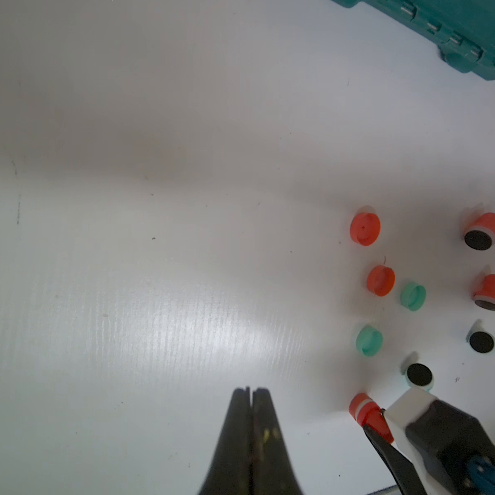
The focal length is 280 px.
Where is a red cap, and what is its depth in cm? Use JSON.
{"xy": [364, 231], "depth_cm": 23.7}
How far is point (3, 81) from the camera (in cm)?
13.5
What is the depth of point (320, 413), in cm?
26.9
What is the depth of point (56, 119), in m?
0.146
